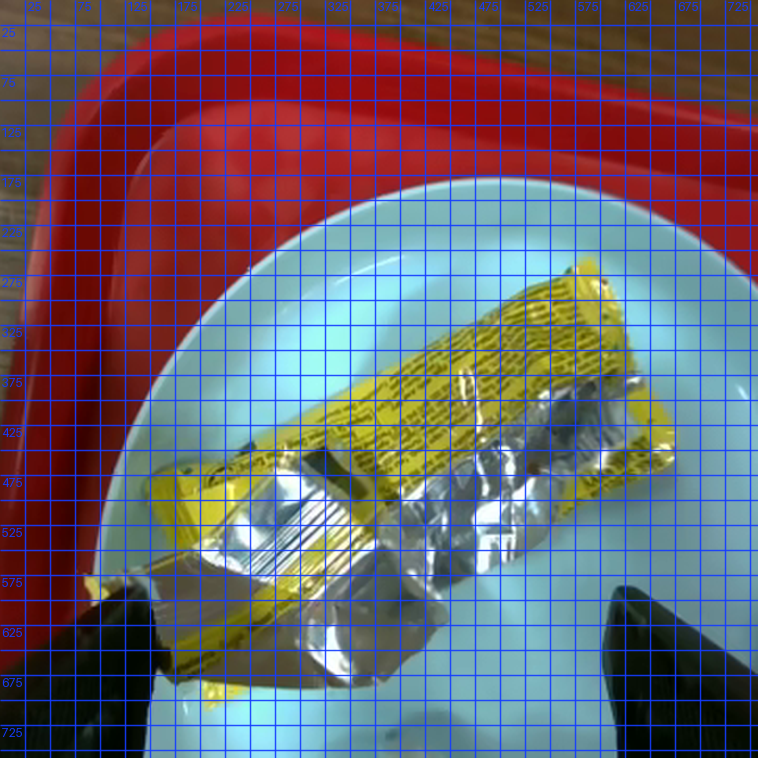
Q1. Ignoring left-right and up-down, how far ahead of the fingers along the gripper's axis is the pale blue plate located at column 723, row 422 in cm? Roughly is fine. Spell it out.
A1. Nine centimetres.

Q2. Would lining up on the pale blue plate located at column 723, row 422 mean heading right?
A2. Yes.

